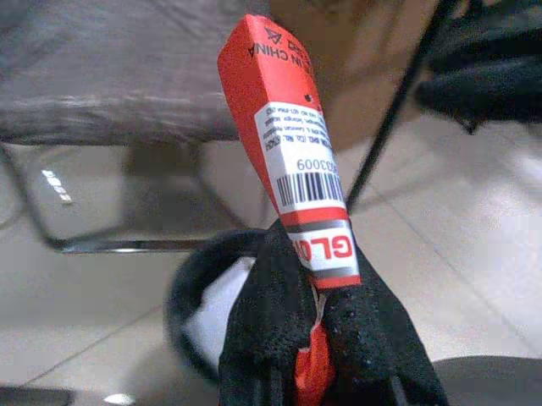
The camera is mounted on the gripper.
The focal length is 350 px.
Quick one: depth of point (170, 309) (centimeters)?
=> I'd estimate 46.0 cm.
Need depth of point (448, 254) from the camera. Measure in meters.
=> Roughly 0.846 m from the viewpoint.
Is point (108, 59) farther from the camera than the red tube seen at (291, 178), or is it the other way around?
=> It's point (108, 59).
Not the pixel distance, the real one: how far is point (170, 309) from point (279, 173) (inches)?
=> Straight line: 17.4 in.
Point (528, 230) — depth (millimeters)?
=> Estimated at 909 mm.
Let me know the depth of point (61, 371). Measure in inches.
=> 24.6 in.
